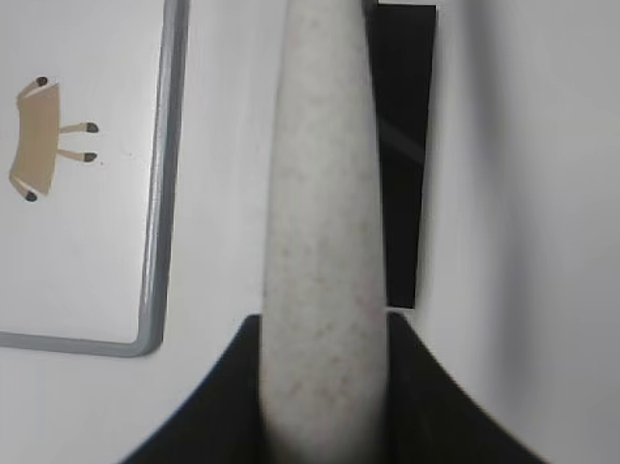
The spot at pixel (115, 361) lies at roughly 35 centimeters from the camera.
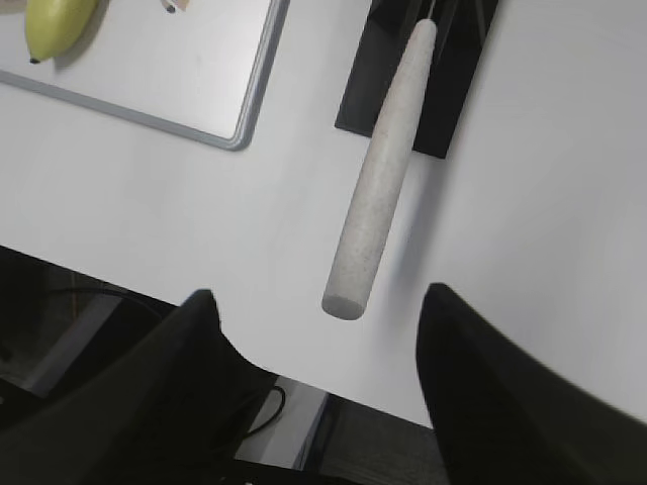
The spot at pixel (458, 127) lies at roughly 34 centimeters from the camera.
